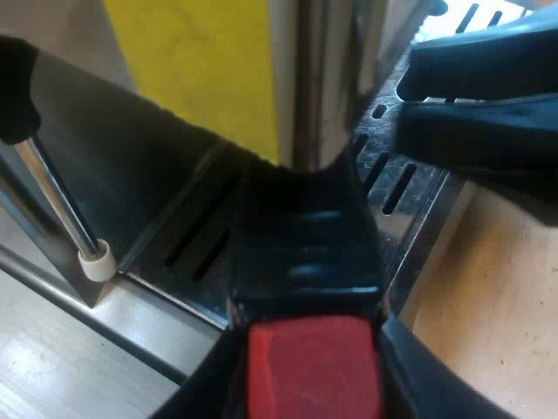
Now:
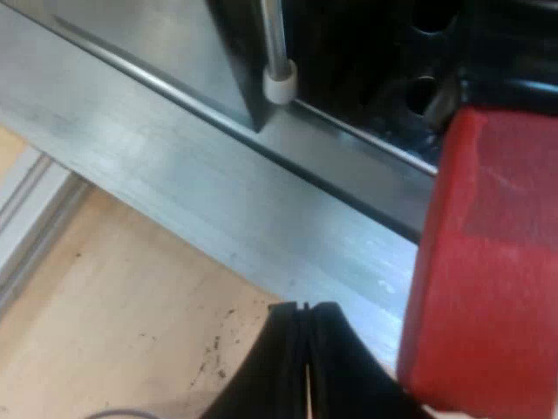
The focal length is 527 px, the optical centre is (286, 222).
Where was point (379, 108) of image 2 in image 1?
[210, 284]
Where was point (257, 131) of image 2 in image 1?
[91, 307]
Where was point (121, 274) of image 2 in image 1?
out of view
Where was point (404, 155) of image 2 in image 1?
hidden
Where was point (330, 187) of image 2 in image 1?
[158, 361]
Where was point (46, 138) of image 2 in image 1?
out of view
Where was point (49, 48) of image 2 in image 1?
out of view
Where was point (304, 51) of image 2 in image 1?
[142, 233]
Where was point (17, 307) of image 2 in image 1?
out of view
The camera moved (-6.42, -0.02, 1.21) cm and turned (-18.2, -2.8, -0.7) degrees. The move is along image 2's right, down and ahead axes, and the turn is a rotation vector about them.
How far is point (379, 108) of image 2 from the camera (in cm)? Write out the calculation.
In image 1: (210, 284)
Lens distortion: small
Without the rotation = (210, 284) rotated by (18.2, 2.8, 0.7) degrees = (236, 114)
Shift in x = 236 − 379 = -143 px
Pixels from centre = 236 − 286 = -50 px
Depth = (focal length × move right − pixels from centre × move ahead) / shift = (527 × (-6.42) − (-50) × 1.21) / (-143) = (-3383.34 − (-60.5)) / (-143) = -3322.84 / (-143) = 23.2 cm
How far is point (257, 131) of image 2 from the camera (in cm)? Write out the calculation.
In image 1: (91, 307)
Lens distortion: small
Without the rotation = (91, 307) rotated by (18.2, 2.8, 0.7) degrees = (120, 136)
Shift in x = 120 − 257 = -137 px
Pixels from centre = 120 − 286 = -166 px
Depth = (focal length × move right − pixels from centre × move ahead) / shift = (527 × (-6.42) − (-166) × 1.21) / (-137) = (-3383.34 − (-200.86)) / (-137) = -3182.48 / (-137) = 23.2 cm
